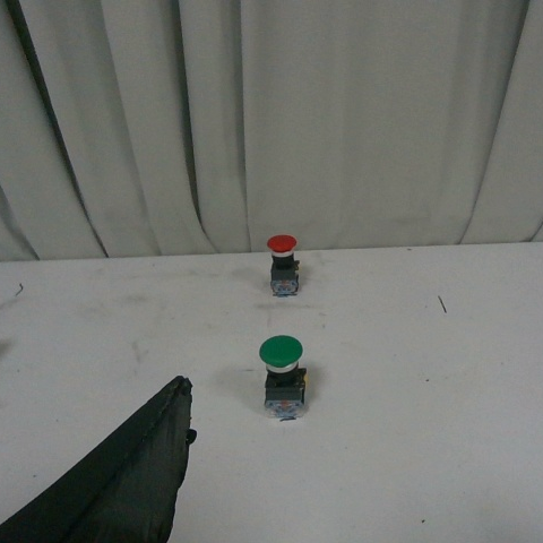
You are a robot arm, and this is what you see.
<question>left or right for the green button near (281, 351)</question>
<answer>Left</answer>
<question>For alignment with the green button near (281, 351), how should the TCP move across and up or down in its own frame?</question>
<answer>Left by 4.4 cm and down by 18.3 cm</answer>
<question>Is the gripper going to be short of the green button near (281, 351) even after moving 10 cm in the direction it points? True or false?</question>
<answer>True</answer>
